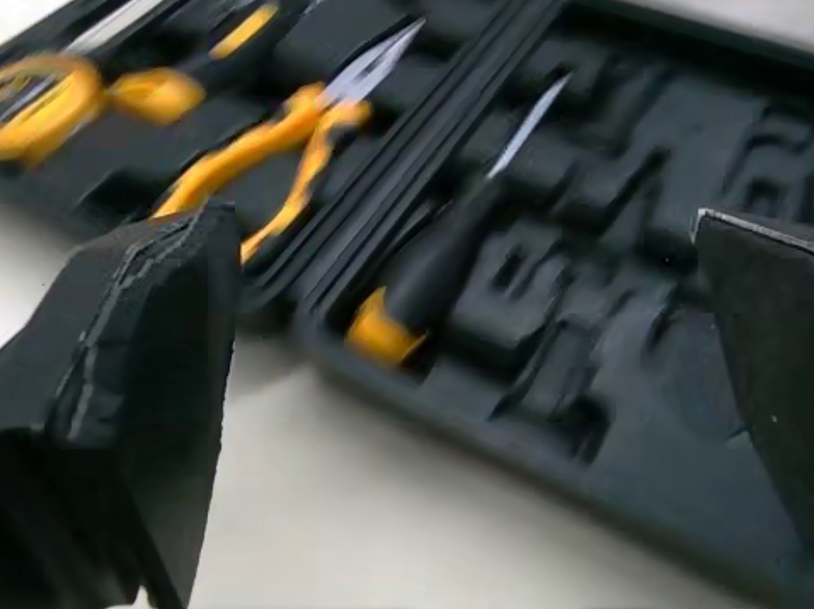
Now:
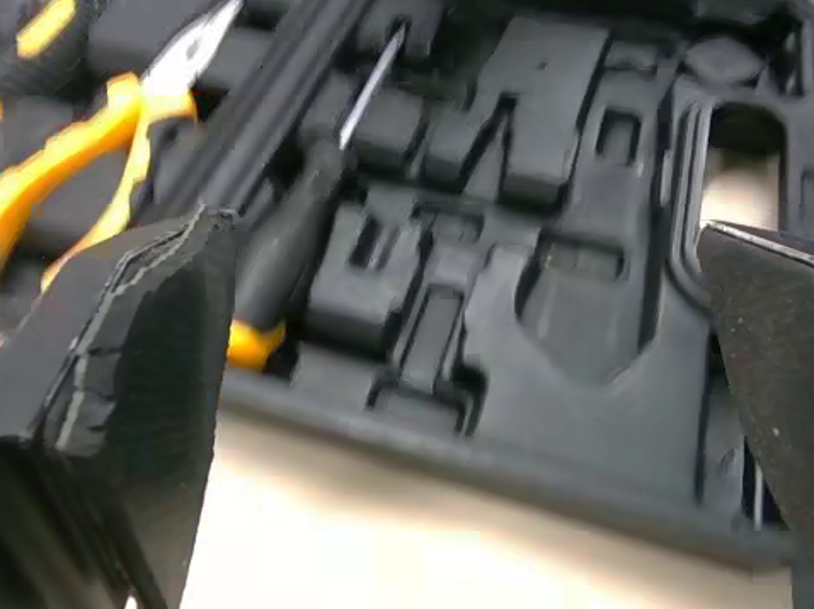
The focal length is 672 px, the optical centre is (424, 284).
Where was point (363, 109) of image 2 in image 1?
[519, 146]
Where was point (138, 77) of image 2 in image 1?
[320, 89]
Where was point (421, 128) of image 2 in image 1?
[571, 170]
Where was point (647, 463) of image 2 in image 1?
[759, 524]
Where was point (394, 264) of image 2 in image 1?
[531, 294]
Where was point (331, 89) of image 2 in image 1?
[493, 123]
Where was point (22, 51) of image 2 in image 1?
[223, 54]
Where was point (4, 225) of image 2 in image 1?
[192, 203]
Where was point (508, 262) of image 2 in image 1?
[640, 310]
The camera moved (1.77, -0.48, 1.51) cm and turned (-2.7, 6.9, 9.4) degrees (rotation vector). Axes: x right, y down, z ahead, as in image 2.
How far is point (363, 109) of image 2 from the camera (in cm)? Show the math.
Match in image 1: (519, 146)
Lens distortion: small
Corrected for the turn = (519, 146) rotated by (2.7, -6.9, -9.4) degrees = (412, 107)
Parallax in x = 412 - 363 = 49 px
Pixels from centre = 412 - 424 = -12 px
Depth = (focal length * move right - pixels from centre * move ahead) / parallax = (672 * 1.77 - (-12) * 1.51) / 49 = (1189.44 - (-18.12)) / 49 = 1207.56 / 49 = 24.6 cm
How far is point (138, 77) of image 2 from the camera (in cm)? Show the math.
Match in image 1: (320, 89)
Lens distortion: small
Corrected for the turn = (320, 89) rotated by (2.7, -6.9, -9.4) degrees = (198, 75)
Parallax in x = 198 - 138 = 60 px
Pixels from centre = 198 - 424 = -226 px
Depth = (focal length * move right - pixels from centre * move ahead) / parallax = (672 * 1.77 - (-226) * 1.51) / 60 = (1189.44 - (-341.26)) / 60 = 1530.7 / 60 = 25.5 cm
